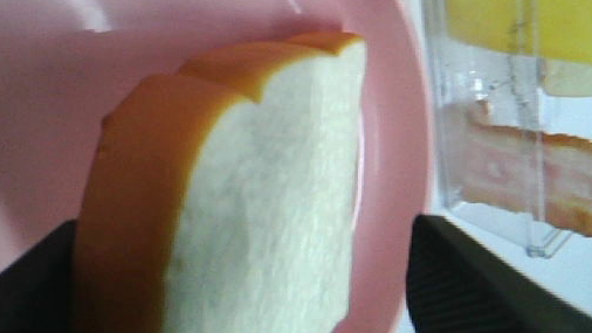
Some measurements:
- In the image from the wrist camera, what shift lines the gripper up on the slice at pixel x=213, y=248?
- Left by 7 millimeters and up by 16 millimeters
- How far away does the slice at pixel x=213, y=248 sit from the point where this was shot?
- 97 millimeters
